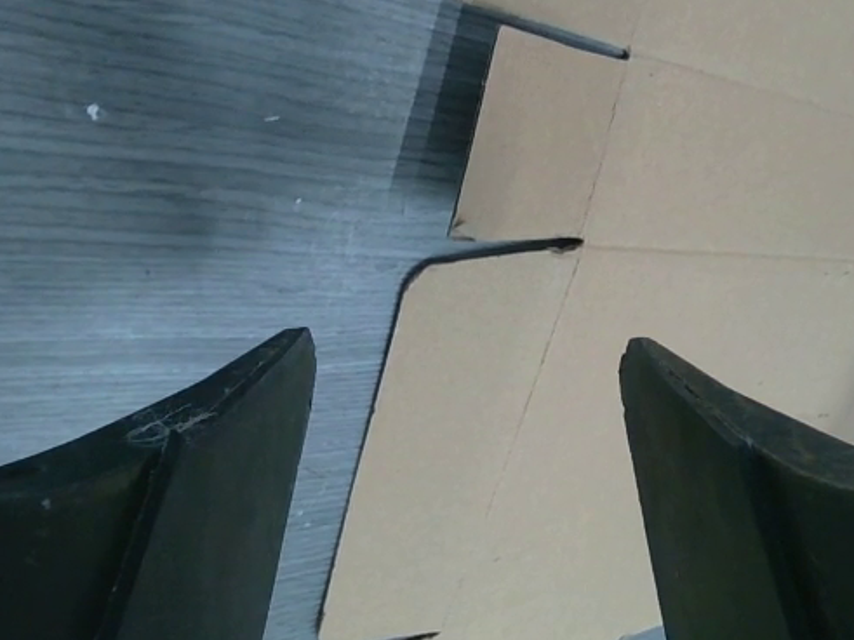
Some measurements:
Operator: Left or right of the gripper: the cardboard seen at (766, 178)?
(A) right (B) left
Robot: A
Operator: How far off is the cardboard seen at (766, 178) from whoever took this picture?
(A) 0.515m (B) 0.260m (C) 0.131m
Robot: B
